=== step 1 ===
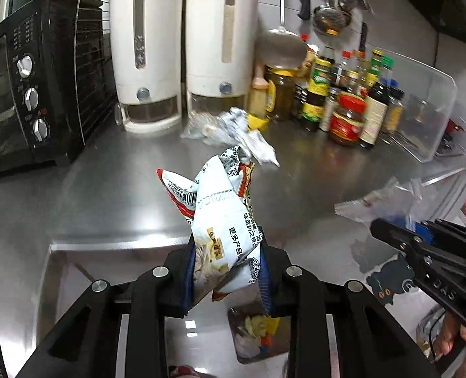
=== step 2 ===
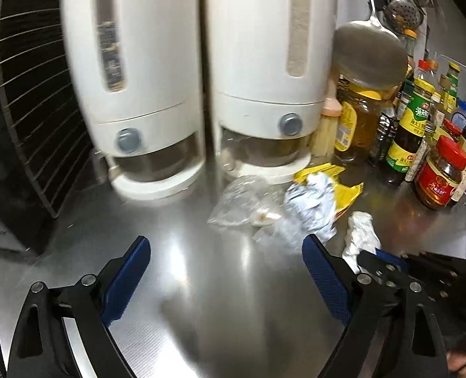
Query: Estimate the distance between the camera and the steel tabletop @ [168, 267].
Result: 0.188m
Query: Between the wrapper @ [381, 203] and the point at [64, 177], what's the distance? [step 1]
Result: 0.463m
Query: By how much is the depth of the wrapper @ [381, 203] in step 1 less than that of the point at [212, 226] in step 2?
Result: 0.092m
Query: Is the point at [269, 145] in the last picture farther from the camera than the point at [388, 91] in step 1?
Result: nope
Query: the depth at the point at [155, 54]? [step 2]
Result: 0.147m
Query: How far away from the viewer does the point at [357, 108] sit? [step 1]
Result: 0.372m
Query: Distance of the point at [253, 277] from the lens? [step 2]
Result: 0.183m
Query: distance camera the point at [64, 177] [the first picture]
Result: 0.289m
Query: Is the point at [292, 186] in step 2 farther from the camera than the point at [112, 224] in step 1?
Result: nope
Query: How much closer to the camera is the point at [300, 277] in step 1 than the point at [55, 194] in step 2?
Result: 0.147m
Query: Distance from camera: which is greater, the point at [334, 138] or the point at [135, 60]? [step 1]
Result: the point at [334, 138]
